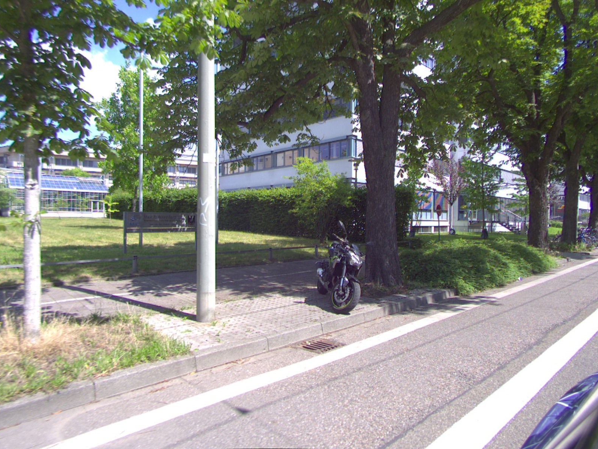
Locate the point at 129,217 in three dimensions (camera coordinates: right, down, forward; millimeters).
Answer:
(-5519, -219, 11709)

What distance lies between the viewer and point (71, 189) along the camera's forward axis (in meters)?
53.2

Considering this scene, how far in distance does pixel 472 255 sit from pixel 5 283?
10749 mm

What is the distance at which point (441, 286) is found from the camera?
850cm

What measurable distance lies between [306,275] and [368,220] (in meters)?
2.41

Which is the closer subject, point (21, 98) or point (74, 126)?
point (21, 98)

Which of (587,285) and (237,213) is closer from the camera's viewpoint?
(587,285)

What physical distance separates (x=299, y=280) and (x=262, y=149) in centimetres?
2680

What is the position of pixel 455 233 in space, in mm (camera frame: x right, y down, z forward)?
(12602, 683, 31211)

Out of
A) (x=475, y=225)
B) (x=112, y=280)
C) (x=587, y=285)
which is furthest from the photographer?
(x=475, y=225)

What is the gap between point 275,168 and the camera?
3307 centimetres

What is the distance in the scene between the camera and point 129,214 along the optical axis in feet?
38.4

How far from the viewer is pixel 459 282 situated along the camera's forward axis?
8.56m

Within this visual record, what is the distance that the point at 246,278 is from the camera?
908 centimetres

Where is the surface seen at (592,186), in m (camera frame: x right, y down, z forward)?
(18.60, -2.35, 25.08)

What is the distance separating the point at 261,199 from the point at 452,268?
16.8 metres

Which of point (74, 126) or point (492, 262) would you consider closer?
point (74, 126)

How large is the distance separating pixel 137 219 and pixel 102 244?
5.22 meters

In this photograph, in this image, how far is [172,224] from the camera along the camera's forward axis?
12.7m

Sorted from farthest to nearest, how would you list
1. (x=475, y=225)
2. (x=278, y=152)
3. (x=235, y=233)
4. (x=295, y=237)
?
(x=475, y=225) > (x=278, y=152) > (x=235, y=233) > (x=295, y=237)

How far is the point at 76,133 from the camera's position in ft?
13.9

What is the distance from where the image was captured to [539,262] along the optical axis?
12581 millimetres

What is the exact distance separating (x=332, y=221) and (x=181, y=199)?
16.8 metres
